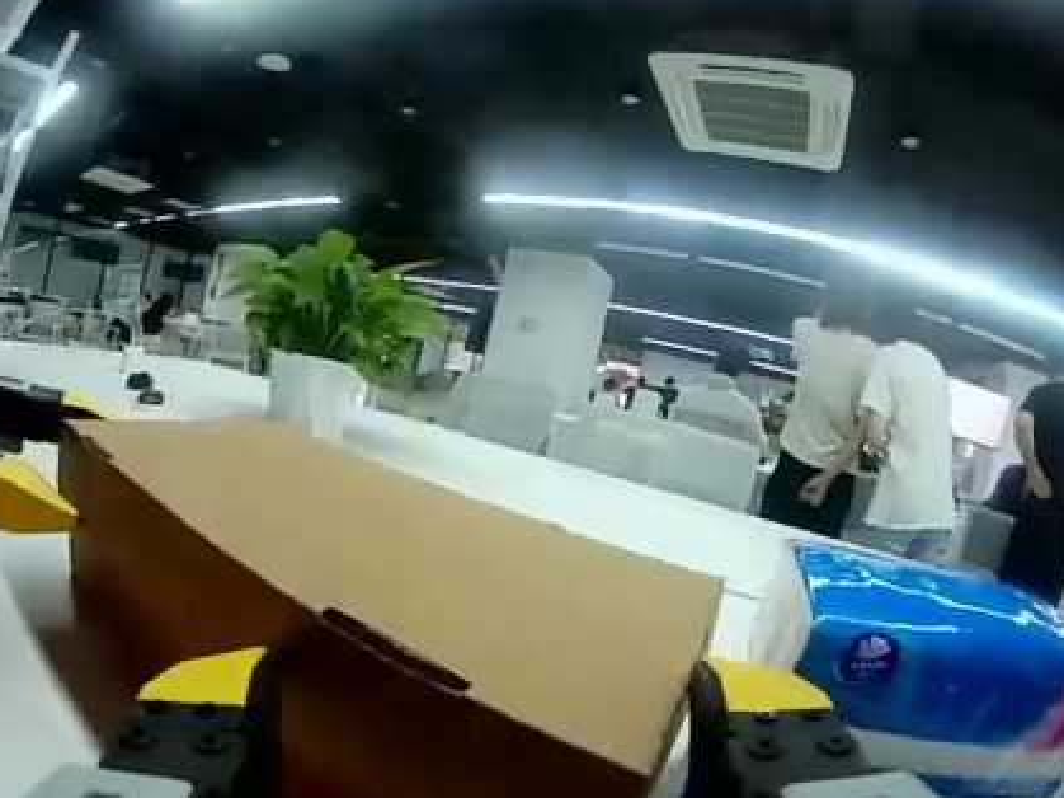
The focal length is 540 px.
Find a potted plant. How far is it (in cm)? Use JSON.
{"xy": [336, 321], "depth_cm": 77.8}
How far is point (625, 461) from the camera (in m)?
1.20
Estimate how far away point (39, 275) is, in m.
4.41
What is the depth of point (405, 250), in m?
5.28
